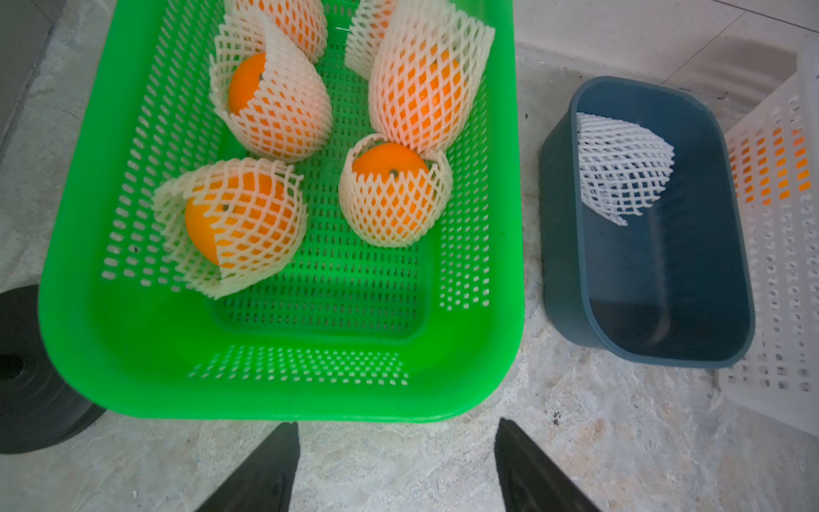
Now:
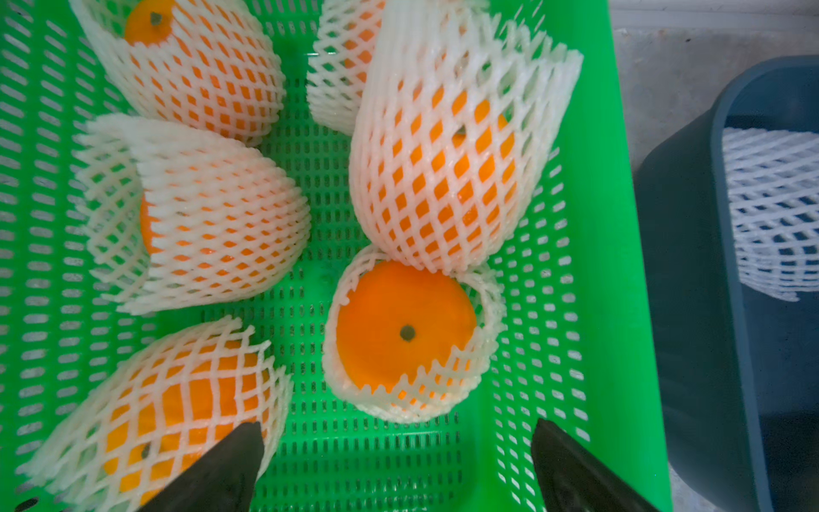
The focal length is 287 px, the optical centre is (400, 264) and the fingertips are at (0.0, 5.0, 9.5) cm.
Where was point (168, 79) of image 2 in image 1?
[269, 3]
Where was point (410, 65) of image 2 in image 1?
[410, 29]
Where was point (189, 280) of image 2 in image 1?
[265, 118]
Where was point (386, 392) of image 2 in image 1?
[381, 182]
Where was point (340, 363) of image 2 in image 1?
[352, 172]
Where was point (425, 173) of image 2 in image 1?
[415, 83]
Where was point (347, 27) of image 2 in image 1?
[376, 6]
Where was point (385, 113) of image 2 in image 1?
[395, 52]
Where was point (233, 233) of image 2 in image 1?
[294, 101]
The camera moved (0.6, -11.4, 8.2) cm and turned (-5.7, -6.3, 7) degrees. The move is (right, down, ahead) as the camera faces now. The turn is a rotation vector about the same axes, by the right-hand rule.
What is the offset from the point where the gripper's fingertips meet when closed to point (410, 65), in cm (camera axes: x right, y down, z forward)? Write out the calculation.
In image 1: (410, 29)
Lens distortion: small, but non-square pixels can throw off triangulation
Estimated depth ~ 9.6 cm
Right of the camera ~ 0.4 cm
Down from the camera ~ -6.2 cm
Offset = (right, down, depth) - fingertips = (0.4, -6.2, 9.6) - (0.0, 5.0, 9.5) = (0.4, -11.2, 0.1) cm
Is that point where the fingertips would close? no
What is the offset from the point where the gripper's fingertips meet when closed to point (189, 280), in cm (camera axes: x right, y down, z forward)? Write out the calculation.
In image 1: (265, 118)
Lens distortion: small, but non-square pixels can throw off triangulation
Estimated depth ~ 12.1 cm
Right of the camera = (x - centre x) * depth / focal length = (189 - 400) * 12.1 / 287 = -8.9 cm
Down from the camera = (y - centre y) * depth / focal length = (280 - 264) * 12.1 / 287 = 0.7 cm
Offset = (right, down, depth) - fingertips = (-8.9, 0.7, 12.1) - (0.0, 5.0, 9.5) = (-8.9, -4.3, 2.6) cm
Is that point where the fingertips would close? no
